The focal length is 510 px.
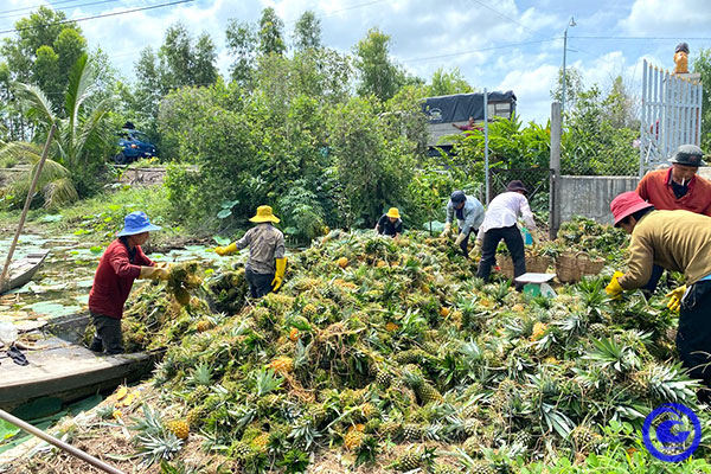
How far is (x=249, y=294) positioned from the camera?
6.80 metres

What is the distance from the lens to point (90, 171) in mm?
20219

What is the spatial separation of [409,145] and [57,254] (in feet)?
30.5

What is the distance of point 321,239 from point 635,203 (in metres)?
4.82

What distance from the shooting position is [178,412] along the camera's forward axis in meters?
3.96

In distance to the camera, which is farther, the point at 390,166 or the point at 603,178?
the point at 390,166

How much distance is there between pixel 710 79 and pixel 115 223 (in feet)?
110

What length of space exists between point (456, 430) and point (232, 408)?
63.9 inches

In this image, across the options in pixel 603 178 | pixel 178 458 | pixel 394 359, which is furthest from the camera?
pixel 603 178

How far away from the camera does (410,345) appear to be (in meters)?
4.63

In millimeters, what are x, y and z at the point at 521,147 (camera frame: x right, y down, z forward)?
(3947, -2121, 12078)

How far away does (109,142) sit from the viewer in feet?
69.9

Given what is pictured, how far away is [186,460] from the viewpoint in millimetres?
3459

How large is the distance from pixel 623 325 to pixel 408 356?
5.66 ft

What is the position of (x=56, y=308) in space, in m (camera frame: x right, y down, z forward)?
(-4.66, 1.12, 7.93)

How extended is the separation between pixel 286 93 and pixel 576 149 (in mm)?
8919

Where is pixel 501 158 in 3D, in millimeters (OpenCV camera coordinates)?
(3521, -1896, 12258)

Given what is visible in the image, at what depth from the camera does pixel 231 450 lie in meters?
3.38

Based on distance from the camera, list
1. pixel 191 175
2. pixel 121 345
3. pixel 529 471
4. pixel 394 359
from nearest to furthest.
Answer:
pixel 529 471 < pixel 394 359 < pixel 121 345 < pixel 191 175

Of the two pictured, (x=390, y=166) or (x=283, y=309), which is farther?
(x=390, y=166)

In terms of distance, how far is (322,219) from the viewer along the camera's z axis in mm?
13211

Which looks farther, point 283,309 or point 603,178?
point 603,178

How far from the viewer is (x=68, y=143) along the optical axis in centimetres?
1930
